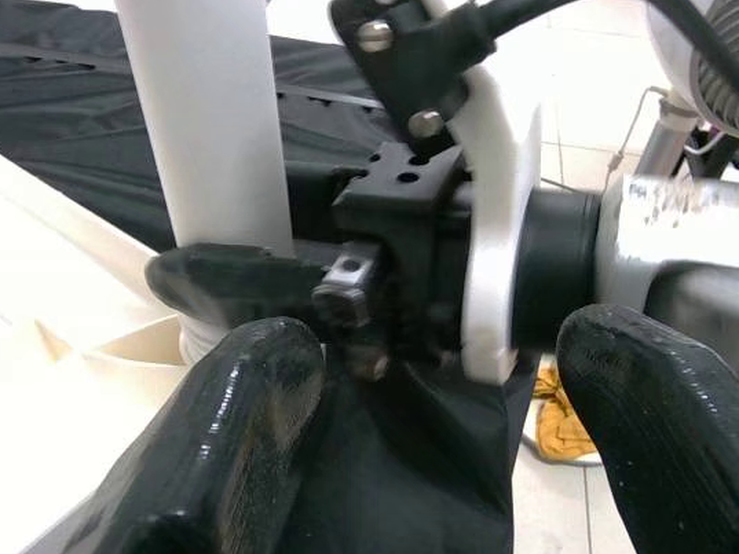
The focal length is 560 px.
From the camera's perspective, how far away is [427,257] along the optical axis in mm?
129

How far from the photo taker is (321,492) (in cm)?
19.6

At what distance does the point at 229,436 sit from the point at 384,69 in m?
0.077

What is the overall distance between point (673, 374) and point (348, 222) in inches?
3.31

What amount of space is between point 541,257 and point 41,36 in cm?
46.3

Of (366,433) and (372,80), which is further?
(366,433)

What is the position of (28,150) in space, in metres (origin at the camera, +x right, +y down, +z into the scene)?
(-0.202, -0.075, 0.335)

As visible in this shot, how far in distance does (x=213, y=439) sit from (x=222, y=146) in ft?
0.335

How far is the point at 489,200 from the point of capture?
12.0cm

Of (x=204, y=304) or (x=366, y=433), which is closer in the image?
(x=204, y=304)

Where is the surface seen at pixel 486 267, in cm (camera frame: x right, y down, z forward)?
(2.7, -0.2, 12.2)

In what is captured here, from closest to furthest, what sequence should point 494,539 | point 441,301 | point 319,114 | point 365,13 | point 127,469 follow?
point 127,469, point 365,13, point 441,301, point 494,539, point 319,114

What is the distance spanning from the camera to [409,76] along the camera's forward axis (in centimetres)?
10.7

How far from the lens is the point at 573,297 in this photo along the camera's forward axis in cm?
12.4

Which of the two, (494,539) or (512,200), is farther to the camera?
(494,539)

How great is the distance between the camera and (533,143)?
12.7cm

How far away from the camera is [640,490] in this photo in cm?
7.1

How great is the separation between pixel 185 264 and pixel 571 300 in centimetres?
10.2

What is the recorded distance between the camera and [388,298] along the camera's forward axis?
13.7 centimetres

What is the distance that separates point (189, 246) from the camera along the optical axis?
16.0cm

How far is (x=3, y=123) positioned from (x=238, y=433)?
1.240 ft

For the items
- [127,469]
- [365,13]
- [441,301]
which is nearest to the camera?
[127,469]

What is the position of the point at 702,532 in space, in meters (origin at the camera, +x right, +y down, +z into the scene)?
(0.037, 0.028, 0.058)
